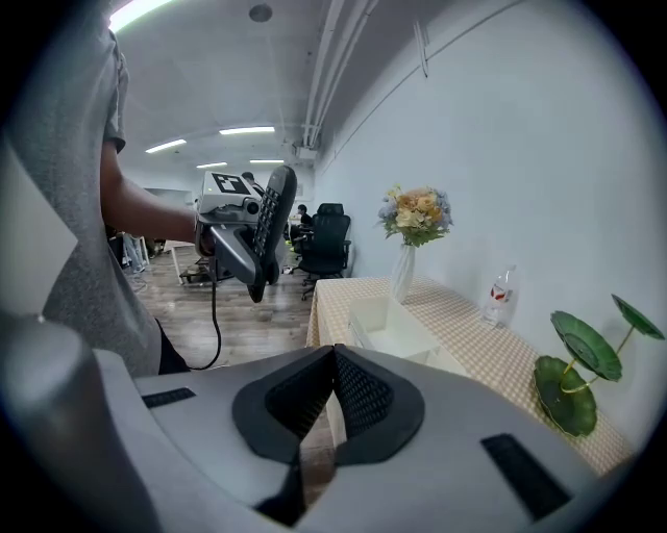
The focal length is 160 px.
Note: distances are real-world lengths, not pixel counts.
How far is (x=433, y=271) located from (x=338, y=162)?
103.57 inches

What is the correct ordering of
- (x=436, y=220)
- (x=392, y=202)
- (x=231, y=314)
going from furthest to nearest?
(x=231, y=314) → (x=392, y=202) → (x=436, y=220)

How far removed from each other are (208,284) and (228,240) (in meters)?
2.57

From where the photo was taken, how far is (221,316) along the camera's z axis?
4.651ft

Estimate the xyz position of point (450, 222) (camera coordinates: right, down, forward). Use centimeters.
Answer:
(32.5, -12.8, 37.3)

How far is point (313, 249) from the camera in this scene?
2.09 m

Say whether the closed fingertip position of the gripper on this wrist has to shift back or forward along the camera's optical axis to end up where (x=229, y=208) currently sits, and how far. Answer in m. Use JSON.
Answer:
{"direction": "forward", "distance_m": 0.083}

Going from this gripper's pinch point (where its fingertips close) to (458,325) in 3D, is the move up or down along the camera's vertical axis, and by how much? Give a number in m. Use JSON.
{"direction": "down", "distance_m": 0.132}

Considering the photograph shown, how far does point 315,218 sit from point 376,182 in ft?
3.20

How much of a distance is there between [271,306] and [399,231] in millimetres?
1648

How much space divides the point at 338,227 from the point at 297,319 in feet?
4.01

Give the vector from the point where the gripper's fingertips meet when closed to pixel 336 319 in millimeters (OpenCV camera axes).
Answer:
(12, 97, 339)

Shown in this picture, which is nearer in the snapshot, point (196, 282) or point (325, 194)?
point (196, 282)

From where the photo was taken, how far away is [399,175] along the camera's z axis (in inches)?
38.76

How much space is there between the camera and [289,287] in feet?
7.06

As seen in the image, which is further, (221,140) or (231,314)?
(221,140)

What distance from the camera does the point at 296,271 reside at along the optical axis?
270.4 centimetres

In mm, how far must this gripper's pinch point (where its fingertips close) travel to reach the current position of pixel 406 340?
299

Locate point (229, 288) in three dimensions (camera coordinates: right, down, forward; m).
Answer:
(-1.471, 0.298, 1.967)

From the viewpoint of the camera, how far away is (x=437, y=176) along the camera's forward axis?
67.0 cm

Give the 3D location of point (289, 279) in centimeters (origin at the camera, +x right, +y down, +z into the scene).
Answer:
(-70.1, 18.3, 238.1)

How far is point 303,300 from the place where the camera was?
1.89 m

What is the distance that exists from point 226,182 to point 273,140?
4.97 meters

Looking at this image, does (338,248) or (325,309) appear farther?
(338,248)

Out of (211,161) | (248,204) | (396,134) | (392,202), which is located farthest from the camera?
(211,161)

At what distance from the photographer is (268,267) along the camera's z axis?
0.16 m

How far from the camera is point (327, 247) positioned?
2046 millimetres
